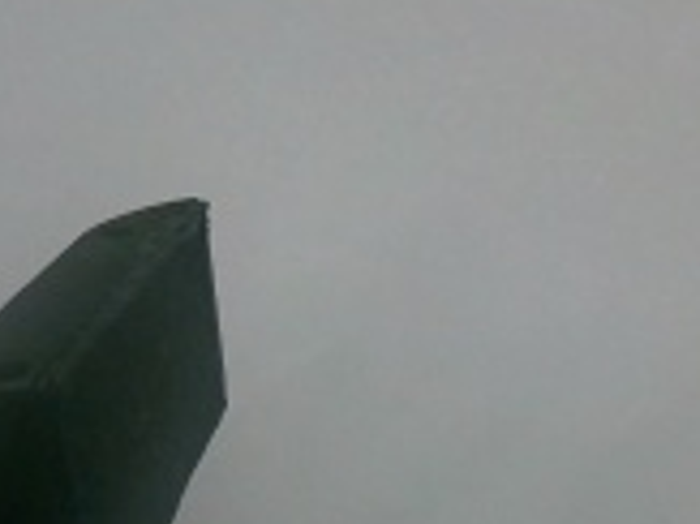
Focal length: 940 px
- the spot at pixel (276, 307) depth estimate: 8 inches
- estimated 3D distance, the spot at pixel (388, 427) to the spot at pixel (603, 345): 2 inches
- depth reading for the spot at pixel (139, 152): 9 inches
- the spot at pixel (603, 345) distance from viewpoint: 7 inches
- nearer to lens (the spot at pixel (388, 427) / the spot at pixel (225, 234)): The spot at pixel (388, 427)
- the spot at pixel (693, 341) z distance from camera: 7 inches
